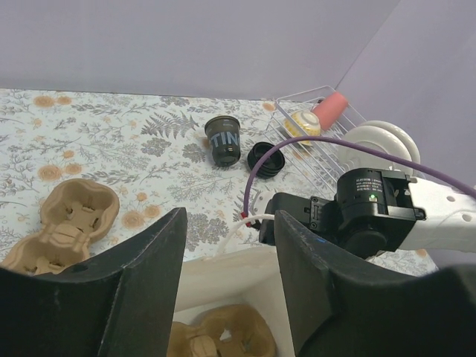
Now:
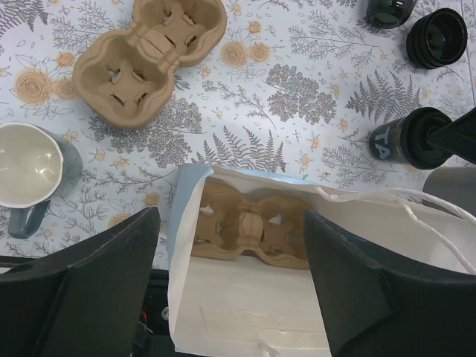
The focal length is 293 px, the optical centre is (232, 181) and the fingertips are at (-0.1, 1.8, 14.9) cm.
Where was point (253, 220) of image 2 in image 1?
[203, 341]
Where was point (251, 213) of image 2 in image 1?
[198, 336]
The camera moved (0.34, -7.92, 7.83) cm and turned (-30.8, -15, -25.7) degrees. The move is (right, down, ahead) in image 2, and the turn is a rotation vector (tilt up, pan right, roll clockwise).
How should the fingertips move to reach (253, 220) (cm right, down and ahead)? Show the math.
In image 1: (203, 341)
Lens distortion: small
With the camera's turn undone = (203, 341) rotated by (30.8, 15, 25.7) degrees = (253, 165)
Parallax in y = 165 - 220 = -55 px
Pixels from centre = 165 - 181 = -16 px
Depth = (focal length * move down - pixels from centre * move ahead) / parallax = (293 * (-7.92) - (-16) * 7.83) / (-55) = (-2320.56 - (-125.28)) / (-55) = -2195.28 / (-55) = 39.9 cm
Right of the camera ≈ 3.0 cm
Down from the camera ≈ 5.4 cm
From the fingertips = (right, down, depth) - fingertips = (3.0, 5.4, 39.9) - (-0.1, 1.8, 14.9) = (3.1, 3.6, 25.0) cm
Between the fingers? no
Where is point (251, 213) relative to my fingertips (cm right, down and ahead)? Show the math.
In image 1: (198, 336)
Lens distortion: small
With the camera's turn undone = (198, 336) rotated by (30.8, 15, 25.7) degrees = (251, 160)
Parallax in y = 160 - 213 = -53 px
Pixels from centre = 160 - 181 = -21 px
Depth = (focal length * move down - pixels from centre * move ahead) / parallax = (293 * (-7.92) - (-21) * 7.83) / (-53) = (-2320.56 - (-164.43)) / (-53) = -2156.13 / (-53) = 40.7 cm
Right of the camera = (x - centre x) * depth / focal length = (251 - 232) * 40.7 / 293 = 2.6 cm
Down from the camera = (y - centre y) * depth / focal length = (213 - 181) * 40.7 / 293 = 4.4 cm
From the fingertips = (right, down, depth) - fingertips = (2.6, 4.4, 40.7) - (-0.1, 1.8, 14.9) = (2.7, 2.6, 25.8) cm
Between the fingers? no
